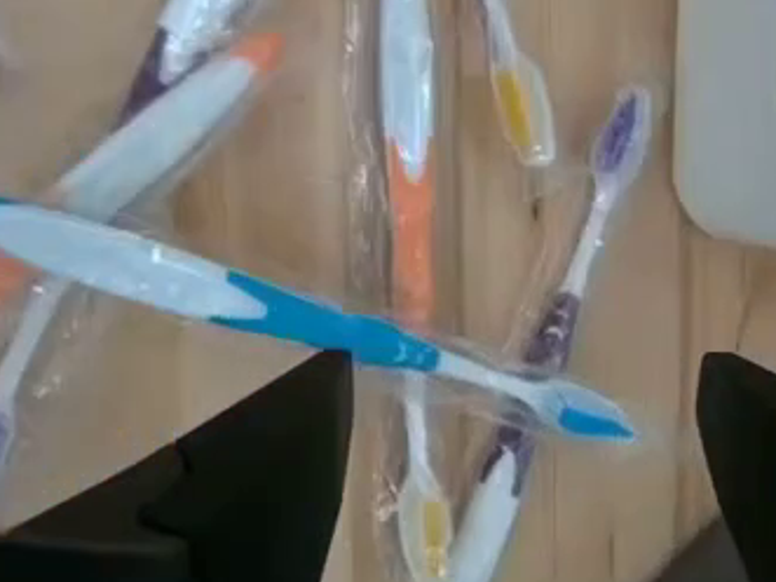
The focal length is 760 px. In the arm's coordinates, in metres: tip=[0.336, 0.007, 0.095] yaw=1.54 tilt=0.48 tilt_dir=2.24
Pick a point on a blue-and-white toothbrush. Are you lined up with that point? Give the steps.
Blue-and-white toothbrush: at (270, 306)
Spot straight below the gripper: (350, 300)
Offset right in the image ≈ -0.024 m
Offset up in the image ≈ 0.002 m
Image right, in the arm's axes = (cos(yaw), sin(yaw)) = (cos(1.54), sin(1.54)) = (0.031, 1.000)
Image up, in the arm's axes = (-sin(yaw), cos(yaw)) = (-1.000, 0.031)
Move = offset right × image right + offset up × image up = -0.024 × (0.031, 1.000) + 0.002 × (-1.000, 0.031) = (-0.003, -0.024) m
Goal = tip + move = (0.336, 0.007) + (-0.003, -0.024) = (0.333, -0.017) m
Length of the move = √((-0.003)² + (-0.024)²) = 0.024 m
Lined up (within 0.02 m)? 0.024 ≥ 0.02, so no
